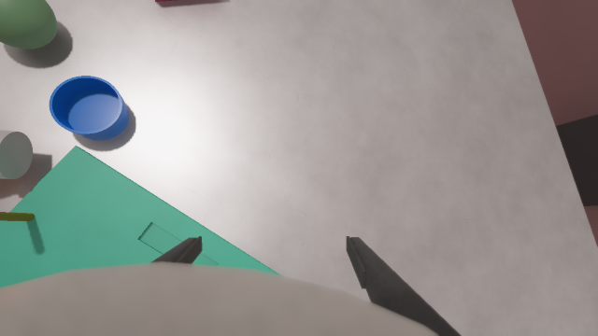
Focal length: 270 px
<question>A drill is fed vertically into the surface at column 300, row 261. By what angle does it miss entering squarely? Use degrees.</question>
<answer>0</answer>
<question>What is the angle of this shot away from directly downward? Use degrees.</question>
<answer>19</answer>
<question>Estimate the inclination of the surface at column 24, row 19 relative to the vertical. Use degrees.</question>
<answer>37</answer>
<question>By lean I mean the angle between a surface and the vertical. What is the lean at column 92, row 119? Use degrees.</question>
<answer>90</answer>
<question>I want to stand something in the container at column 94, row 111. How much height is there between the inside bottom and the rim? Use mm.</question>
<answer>17</answer>
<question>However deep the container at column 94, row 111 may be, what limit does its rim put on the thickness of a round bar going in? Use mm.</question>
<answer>40</answer>
